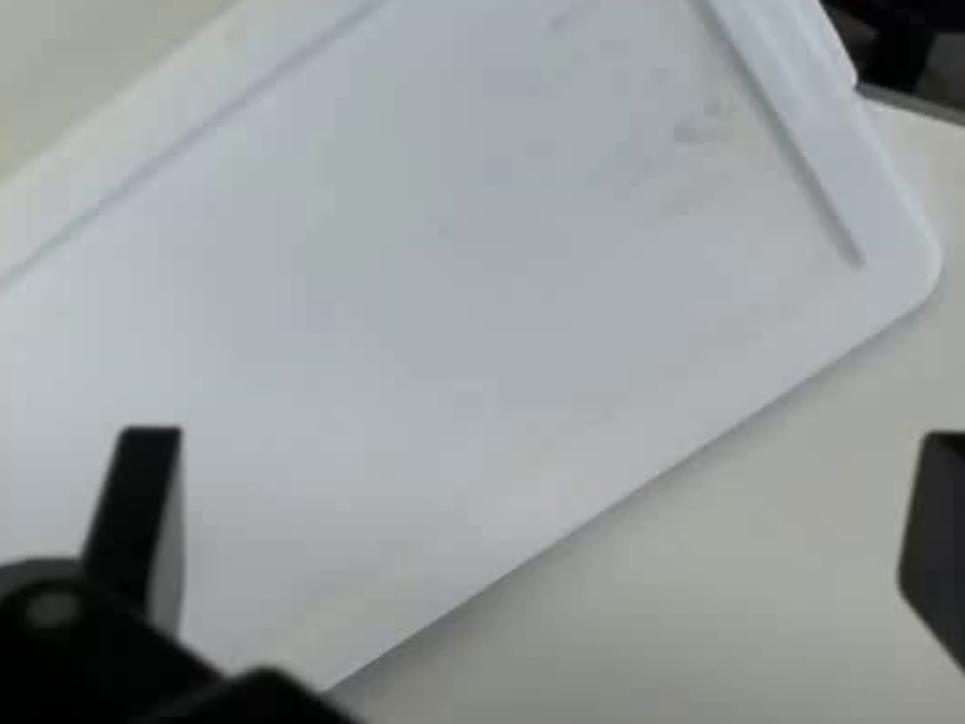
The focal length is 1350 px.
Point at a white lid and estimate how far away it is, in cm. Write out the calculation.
Pixel: (350, 245)
Edge pixels: (172, 55), (520, 565)
Apparent size = sqrt((520 - 172)^2 + (565 - 55)^2) = 617 px
Actual size ≈ 20.0 cm
Distance = focal length * actual size / apparent size = 1350 * 20.0 / 617 = 43.8 cm
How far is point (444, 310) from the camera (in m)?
0.421
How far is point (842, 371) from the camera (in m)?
0.445
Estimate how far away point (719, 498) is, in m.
0.467
